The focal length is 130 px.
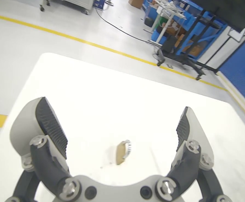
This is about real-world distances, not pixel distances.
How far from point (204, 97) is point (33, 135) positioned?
0.750 meters

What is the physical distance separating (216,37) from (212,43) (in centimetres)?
14.0

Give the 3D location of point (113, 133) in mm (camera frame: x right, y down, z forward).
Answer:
(-24, 84, 342)

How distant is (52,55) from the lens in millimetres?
433

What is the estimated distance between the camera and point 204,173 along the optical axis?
7.7cm

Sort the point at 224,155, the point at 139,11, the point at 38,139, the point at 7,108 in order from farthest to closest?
the point at 139,11, the point at 7,108, the point at 224,155, the point at 38,139

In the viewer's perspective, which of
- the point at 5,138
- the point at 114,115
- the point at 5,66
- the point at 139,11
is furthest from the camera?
the point at 139,11

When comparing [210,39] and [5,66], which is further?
[210,39]

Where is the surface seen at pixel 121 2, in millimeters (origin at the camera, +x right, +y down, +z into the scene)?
(-30, -3486, 4548)

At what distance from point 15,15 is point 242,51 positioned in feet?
14.065

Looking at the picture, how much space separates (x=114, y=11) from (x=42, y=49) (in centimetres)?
287.7

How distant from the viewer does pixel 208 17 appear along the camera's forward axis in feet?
6.844

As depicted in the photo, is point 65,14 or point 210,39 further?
point 210,39

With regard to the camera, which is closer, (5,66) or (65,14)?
(5,66)

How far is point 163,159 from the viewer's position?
34.8cm

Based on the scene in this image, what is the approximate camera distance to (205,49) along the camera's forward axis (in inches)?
108.21

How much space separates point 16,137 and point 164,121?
0.418m

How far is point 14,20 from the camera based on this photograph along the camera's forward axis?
5.453 ft

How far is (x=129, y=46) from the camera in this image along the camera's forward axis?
2.427 metres

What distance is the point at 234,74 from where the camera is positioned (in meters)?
2.889

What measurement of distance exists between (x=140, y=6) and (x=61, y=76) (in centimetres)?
603.9

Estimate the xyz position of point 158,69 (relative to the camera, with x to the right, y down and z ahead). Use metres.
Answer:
(0.614, -0.543, 2.245)

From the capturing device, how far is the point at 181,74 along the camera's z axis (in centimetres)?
246.3
